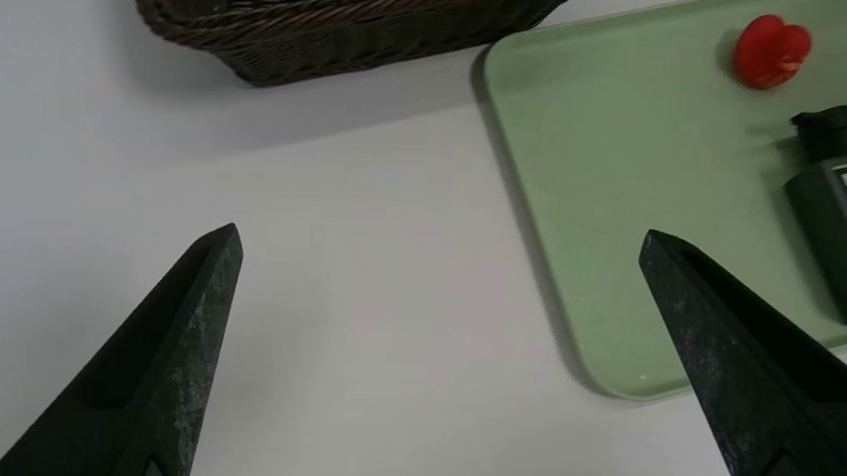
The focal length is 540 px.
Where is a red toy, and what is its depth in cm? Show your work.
Pixel: (772, 50)
Edge pixels: (739, 38), (798, 68)
Size in the image = sqrt((798 - 739)**2 + (68 - 38)**2) = 66 px
Physical size ~ 4.3 cm
Distance from the camera = focal length * physical size / size in the image = 540 * 4.3 / 66 = 35.2 cm
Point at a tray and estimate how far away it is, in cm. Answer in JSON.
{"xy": [653, 147], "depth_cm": 37.4}
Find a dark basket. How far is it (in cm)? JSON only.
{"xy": [301, 18], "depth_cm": 29.2}
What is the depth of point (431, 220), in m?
0.36
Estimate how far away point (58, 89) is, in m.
0.40
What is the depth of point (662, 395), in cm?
31.1
